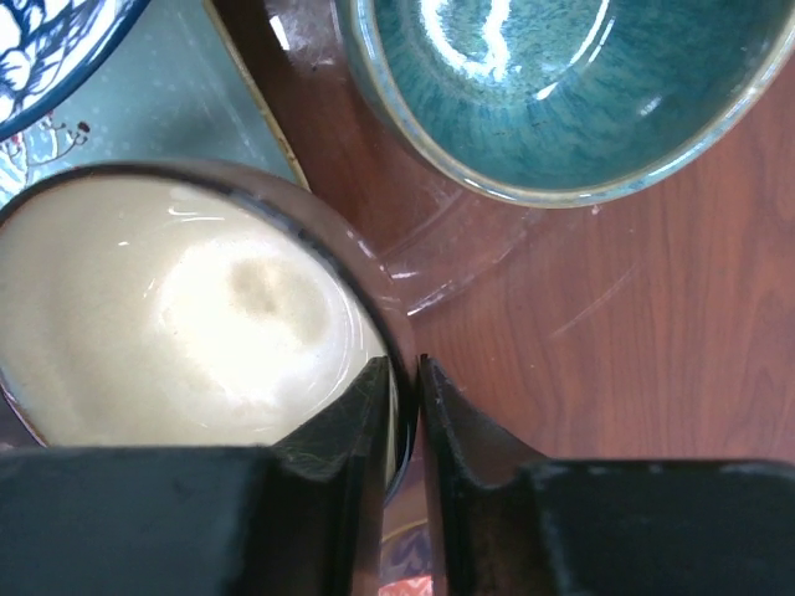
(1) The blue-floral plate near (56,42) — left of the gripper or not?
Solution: yep
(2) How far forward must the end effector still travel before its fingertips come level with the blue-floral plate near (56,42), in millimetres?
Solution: Around 16 millimetres to go.
